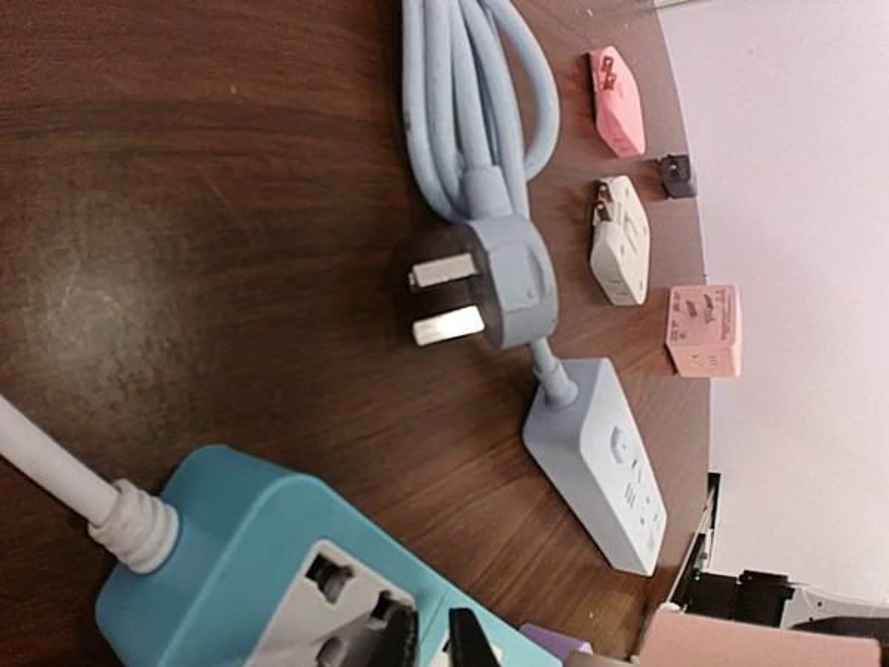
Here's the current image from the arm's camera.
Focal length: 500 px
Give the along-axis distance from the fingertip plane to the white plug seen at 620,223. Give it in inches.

7.5 in

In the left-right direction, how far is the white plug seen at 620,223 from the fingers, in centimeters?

9.8 cm right

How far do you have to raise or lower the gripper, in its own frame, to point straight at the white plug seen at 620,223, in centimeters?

5.8 cm up

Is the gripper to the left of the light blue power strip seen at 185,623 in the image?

no

